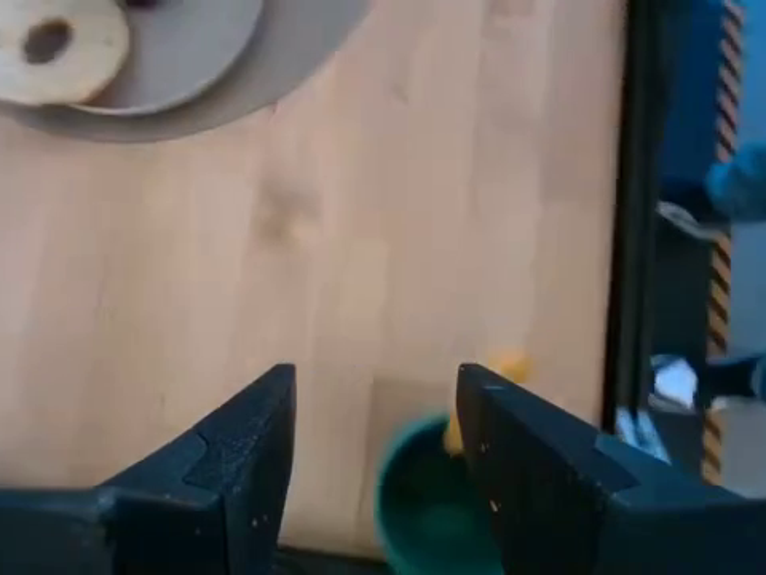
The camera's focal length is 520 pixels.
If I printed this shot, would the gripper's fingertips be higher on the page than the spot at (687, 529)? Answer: yes
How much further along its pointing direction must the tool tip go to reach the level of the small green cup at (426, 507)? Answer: 99 millimetres
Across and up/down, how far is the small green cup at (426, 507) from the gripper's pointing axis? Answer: 37 millimetres right and 123 millimetres down
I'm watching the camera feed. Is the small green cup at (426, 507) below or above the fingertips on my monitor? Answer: below
